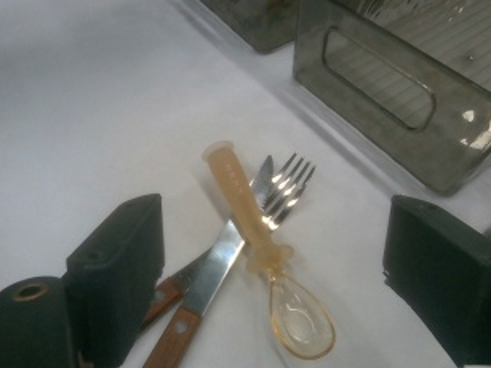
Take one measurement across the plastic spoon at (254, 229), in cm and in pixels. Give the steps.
Actual size ≈ 12.8 cm
Edge pixels: (213, 146), (318, 357)
Size in pixels = √((318 - 213)² + (357 - 146)²) = 236 px
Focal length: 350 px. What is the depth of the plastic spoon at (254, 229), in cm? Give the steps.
Depth = focal length × actual size / size in pixels = 350 × 12.8 / 236 = 19.0 cm
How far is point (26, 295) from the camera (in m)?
0.062
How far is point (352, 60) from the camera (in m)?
0.287
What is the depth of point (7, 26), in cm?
33.7
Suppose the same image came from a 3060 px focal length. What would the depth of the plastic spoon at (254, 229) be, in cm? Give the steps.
Depth = focal length × actual size / size in pixels = 3060 × 12.8 / 236 = 166.0 cm
